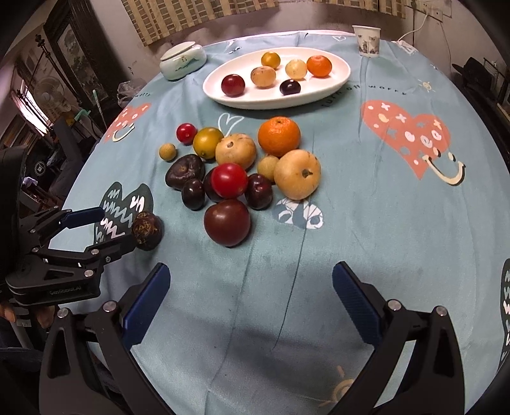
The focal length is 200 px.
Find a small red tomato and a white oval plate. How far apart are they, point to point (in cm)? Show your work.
Small red tomato: at (229, 177), depth ≈ 15.5 cm
White oval plate: at (316, 93), depth ≈ 20.1 cm
Gap in the image plane ≈ 15.1 cm
Depth gap = 20.1 − 15.5 = 4.6 cm
Distance = √(gap in the image plane² + depth gap²) = √(15.1² + 4.6²) = 15.8 cm
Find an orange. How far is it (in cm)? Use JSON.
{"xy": [279, 137], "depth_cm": 18.5}
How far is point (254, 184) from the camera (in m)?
0.169
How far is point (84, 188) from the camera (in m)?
0.294
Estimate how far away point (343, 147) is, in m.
0.195
